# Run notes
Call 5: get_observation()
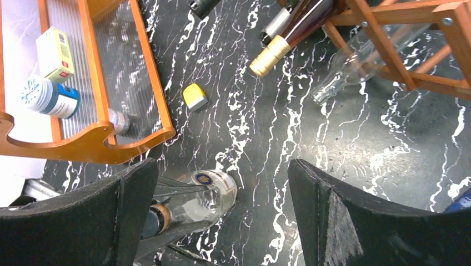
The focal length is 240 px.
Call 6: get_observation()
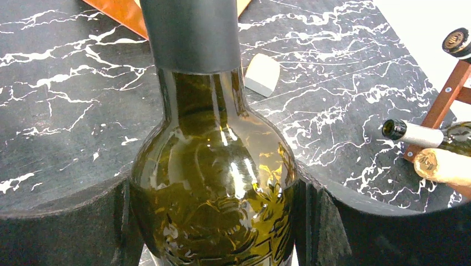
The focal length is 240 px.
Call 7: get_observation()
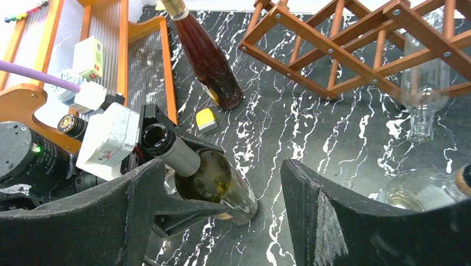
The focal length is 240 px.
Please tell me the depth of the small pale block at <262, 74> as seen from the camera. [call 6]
Roughly 32.1 centimeters.
